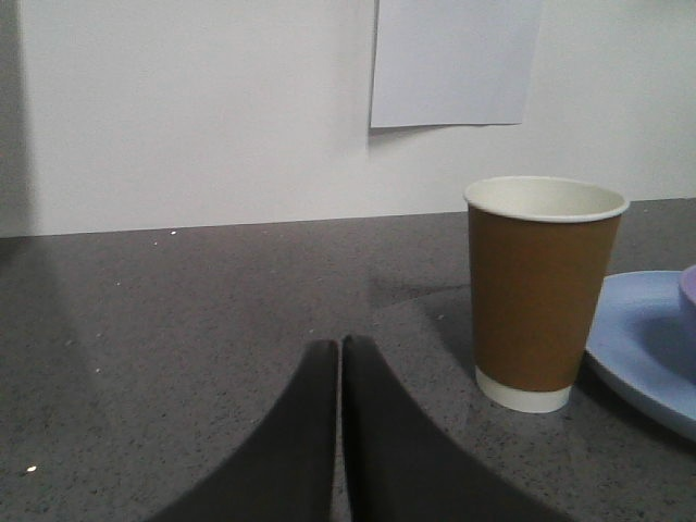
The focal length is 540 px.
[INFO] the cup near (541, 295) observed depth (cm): 29
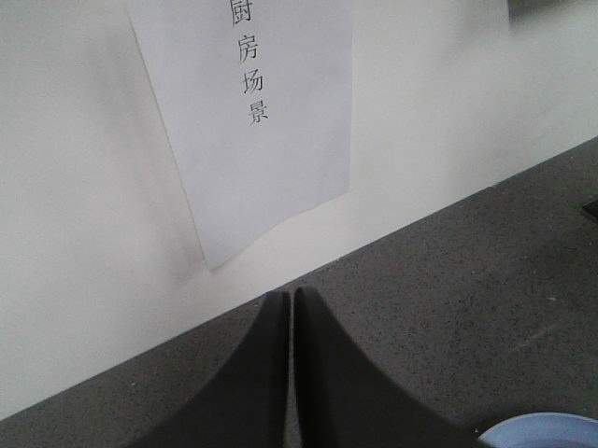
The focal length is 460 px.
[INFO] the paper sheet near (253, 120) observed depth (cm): 45
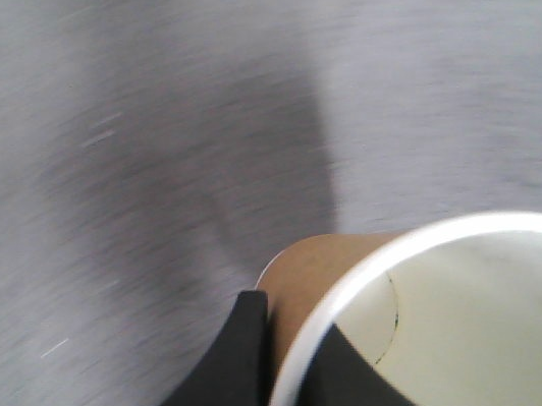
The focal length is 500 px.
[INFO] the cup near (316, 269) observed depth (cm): 11
